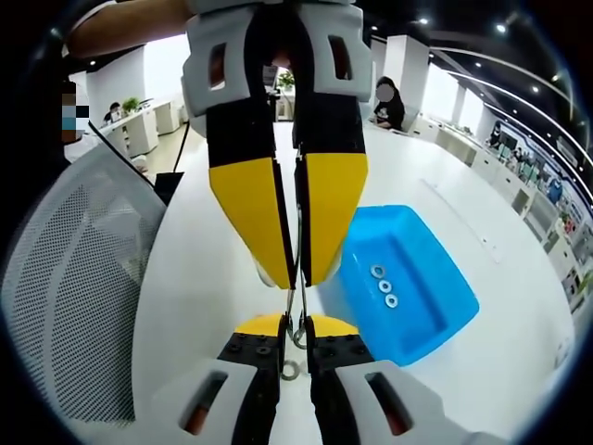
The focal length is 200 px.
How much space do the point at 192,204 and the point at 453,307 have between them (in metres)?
0.39

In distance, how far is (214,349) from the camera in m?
0.14

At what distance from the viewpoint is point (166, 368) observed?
0.11 meters

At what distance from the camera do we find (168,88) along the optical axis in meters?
2.71

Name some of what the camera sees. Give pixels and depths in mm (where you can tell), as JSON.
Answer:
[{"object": "container", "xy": [435, 320], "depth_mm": 163}, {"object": "bench", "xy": [204, 278], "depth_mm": 191}, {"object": "tweezers", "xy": [302, 298]}]

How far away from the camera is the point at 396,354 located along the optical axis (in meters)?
0.10

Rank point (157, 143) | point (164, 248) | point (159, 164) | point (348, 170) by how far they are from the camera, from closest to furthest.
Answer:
point (348, 170) < point (164, 248) < point (159, 164) < point (157, 143)

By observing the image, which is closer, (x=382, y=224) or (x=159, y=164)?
(x=382, y=224)

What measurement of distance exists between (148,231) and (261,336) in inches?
10.35

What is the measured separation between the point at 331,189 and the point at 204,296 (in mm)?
177

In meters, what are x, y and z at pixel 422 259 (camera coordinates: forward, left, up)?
(0.207, -0.155, -0.040)

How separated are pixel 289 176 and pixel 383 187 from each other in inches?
7.48

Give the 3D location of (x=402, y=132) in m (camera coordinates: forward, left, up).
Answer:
(1.825, -1.201, 1.083)

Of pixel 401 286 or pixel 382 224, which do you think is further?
pixel 382 224

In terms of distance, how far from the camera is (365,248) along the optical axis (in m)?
0.24

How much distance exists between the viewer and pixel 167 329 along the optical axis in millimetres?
141

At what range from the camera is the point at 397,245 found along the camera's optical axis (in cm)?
24.4

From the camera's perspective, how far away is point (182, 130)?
10.450ft
